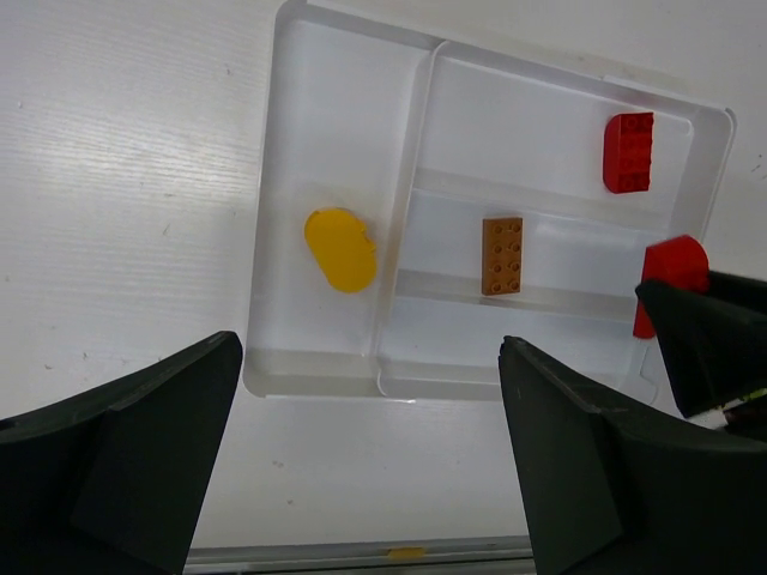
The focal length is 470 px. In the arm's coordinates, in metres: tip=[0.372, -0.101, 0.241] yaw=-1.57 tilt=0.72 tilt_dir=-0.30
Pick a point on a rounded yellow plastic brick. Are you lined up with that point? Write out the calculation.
Rounded yellow plastic brick: pixel (342, 248)
Where the gripper would land if lowered straight down: (304, 257)
Gap right in the image: about 0.024 m
Gap up in the image: about 0.010 m
Image right, in the arm's axes = (cos(yaw), sin(yaw)) = (cos(-1.57), sin(-1.57)) = (0.001, -1.000)
Image up, in the arm's axes = (-sin(yaw), cos(yaw)) = (1.000, 0.001)
Move = gap right * image right + gap up * image up = 0.024 * (0.001, -1.000) + 0.010 * (1.000, 0.001) = (0.010, -0.024) m
New position = tip + move = (0.372, -0.101) + (0.010, -0.024) = (0.382, -0.125) m
Length of the move = sqrt(0.010^2 + (-0.024)^2) = 0.026 m
Lined up (within 0.02 m)? 0.026 >= 0.02, so no
